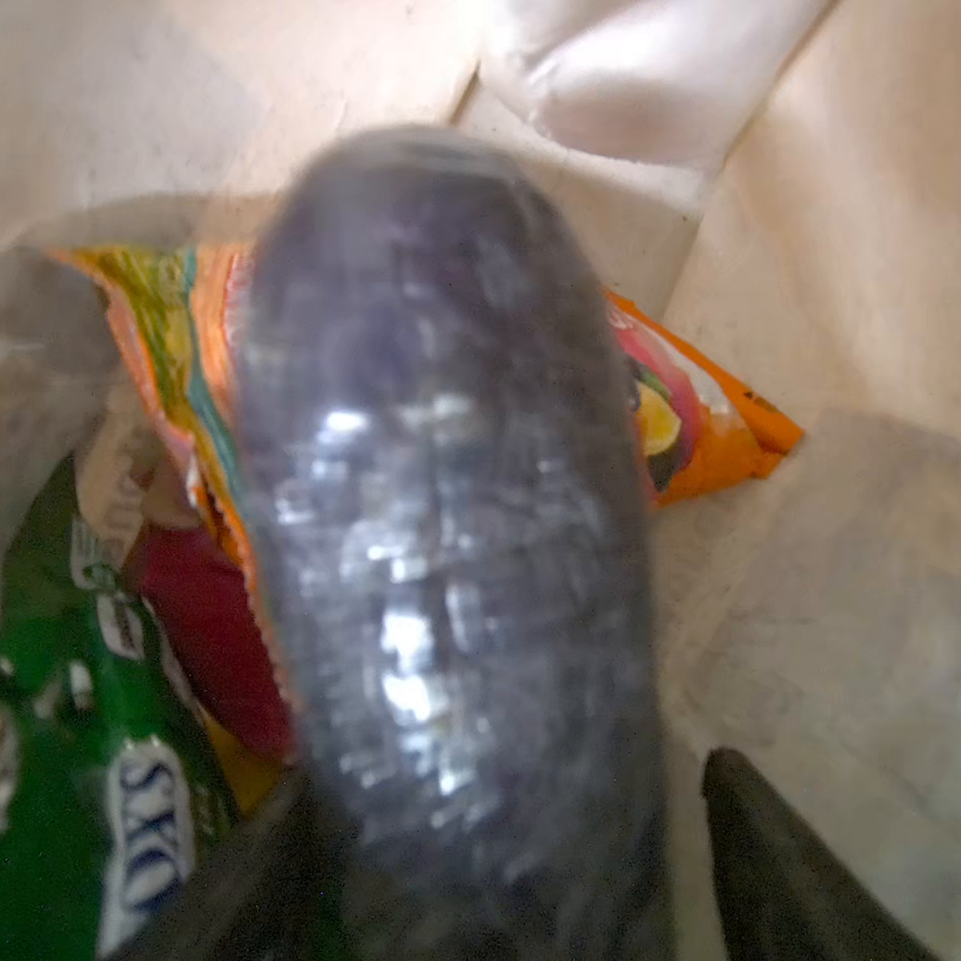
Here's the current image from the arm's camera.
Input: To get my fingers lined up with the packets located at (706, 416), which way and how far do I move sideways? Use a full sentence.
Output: Lining my fingers up with the packets located at (706, 416) takes a sideways move of 5.0 cm to the right.
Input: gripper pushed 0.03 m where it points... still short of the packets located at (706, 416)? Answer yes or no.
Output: Yes.
